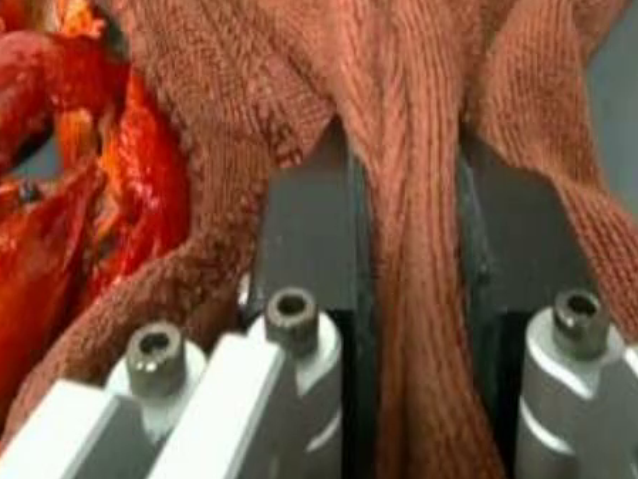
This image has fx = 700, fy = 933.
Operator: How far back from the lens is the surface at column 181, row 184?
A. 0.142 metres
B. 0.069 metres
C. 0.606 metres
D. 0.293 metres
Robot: A.
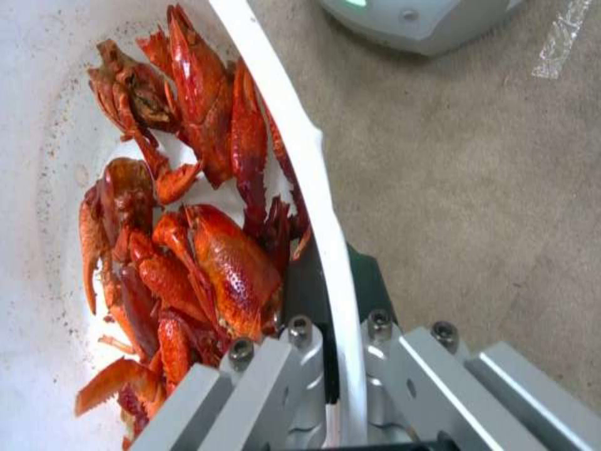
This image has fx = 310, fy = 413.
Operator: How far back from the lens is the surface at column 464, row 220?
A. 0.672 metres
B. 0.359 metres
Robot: A.
